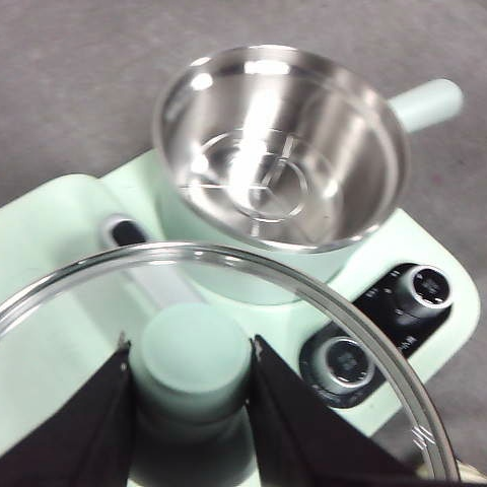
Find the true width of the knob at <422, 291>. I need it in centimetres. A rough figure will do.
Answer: About 4 cm
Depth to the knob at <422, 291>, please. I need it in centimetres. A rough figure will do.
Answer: About 32 cm
